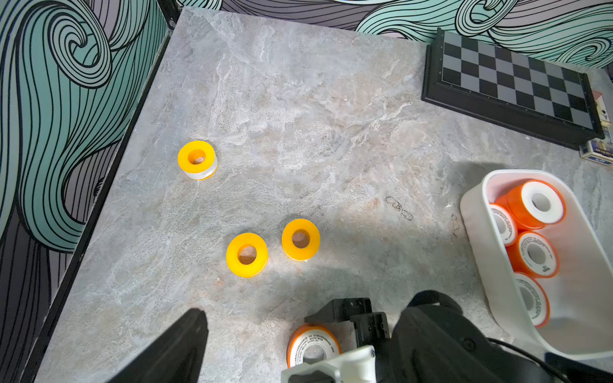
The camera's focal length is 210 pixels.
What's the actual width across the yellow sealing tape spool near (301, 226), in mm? 58 mm
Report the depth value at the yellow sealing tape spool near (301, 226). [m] 0.334 m
